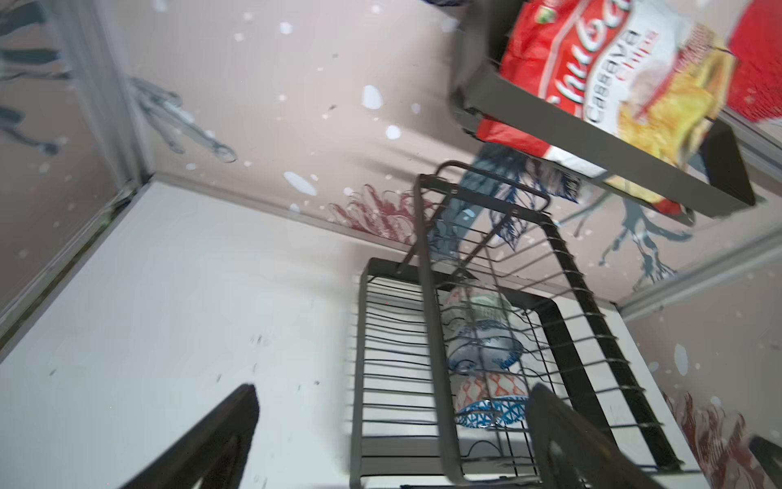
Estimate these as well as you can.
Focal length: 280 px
sideways move to the black dish rack seen at <408, 439>: 29 millimeters to the right
depth at the black dish rack seen at <408, 439>: 382 millimeters
Cam view up-or-down from the gripper axis for the black dish rack seen at <408, 439>: down
